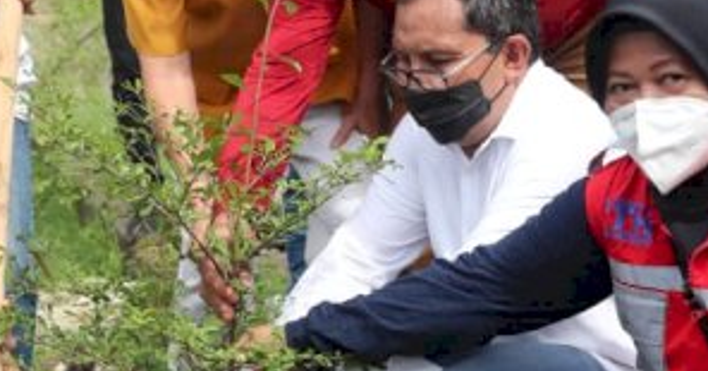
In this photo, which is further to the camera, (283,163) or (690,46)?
(283,163)

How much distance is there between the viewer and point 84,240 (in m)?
5.14

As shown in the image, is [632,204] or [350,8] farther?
[350,8]

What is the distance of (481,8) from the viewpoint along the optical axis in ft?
11.1

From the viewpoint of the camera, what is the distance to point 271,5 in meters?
3.79

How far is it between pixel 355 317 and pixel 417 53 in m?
0.50

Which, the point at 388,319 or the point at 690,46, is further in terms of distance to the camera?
the point at 388,319

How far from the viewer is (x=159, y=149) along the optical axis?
333 centimetres

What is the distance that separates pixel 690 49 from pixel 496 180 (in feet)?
2.53

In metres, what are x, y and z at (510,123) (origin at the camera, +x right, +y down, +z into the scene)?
(0.29, -0.12, 3.47)

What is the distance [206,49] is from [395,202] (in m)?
0.77

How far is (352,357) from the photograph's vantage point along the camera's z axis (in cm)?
341

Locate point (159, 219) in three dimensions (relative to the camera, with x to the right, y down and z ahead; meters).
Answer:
(-0.35, 0.06, 3.30)

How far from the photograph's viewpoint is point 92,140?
10.3ft

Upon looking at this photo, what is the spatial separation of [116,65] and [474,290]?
2.84 metres

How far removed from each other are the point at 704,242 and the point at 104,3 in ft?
11.5

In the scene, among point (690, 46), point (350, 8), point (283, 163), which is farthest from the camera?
point (350, 8)

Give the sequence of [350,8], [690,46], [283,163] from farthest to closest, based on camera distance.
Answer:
[350,8] → [283,163] → [690,46]

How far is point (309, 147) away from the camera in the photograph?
4.27 metres

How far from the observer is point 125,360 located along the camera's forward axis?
3192 millimetres

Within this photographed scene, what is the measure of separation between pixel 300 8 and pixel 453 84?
1.66ft

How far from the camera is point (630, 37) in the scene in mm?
2888

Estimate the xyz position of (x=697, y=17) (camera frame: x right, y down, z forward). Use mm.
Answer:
(521, -254, 2808)
